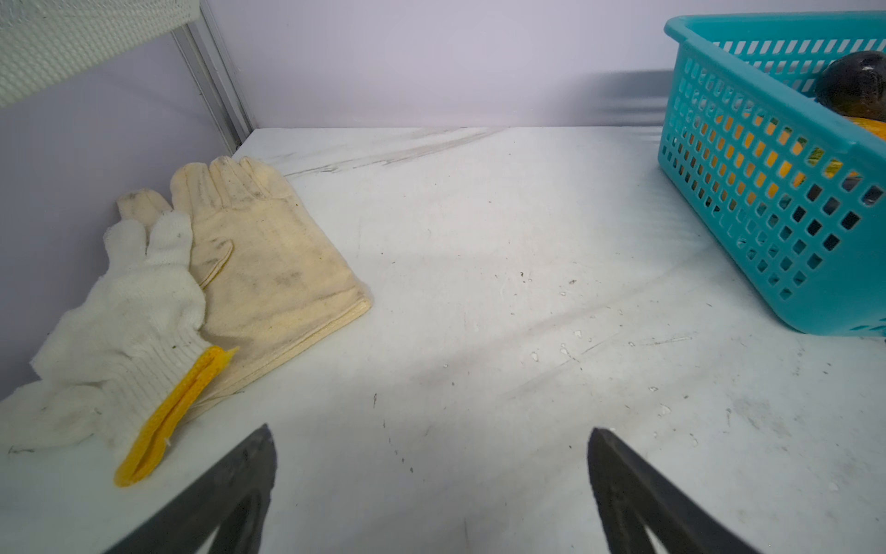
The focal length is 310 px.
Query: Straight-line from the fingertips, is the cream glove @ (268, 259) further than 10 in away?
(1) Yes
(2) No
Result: 2
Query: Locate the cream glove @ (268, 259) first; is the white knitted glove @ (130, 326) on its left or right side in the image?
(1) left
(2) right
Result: 1
